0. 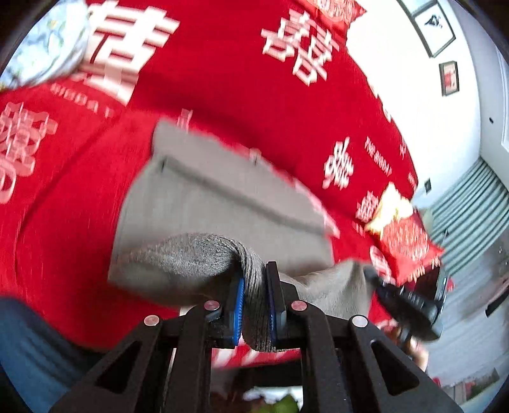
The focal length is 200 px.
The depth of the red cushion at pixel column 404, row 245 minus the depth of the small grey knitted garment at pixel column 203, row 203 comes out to 23.6 inches.
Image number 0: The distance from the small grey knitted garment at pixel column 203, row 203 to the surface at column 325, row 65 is 25.0 inches.
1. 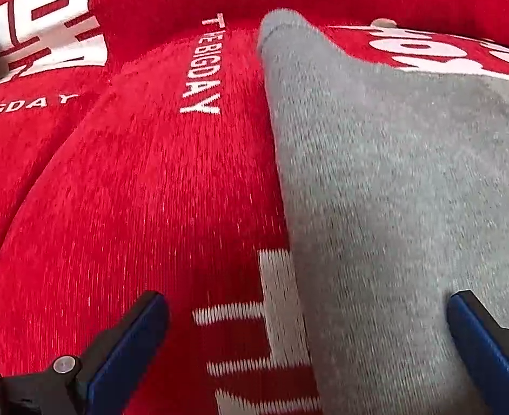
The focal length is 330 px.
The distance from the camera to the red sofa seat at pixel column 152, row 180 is 8.3 inches.
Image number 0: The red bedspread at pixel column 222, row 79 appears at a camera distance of 17.4 inches.
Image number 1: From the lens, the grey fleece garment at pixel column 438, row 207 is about 4.5 inches away.
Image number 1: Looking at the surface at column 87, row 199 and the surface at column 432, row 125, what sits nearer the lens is the surface at column 432, row 125.
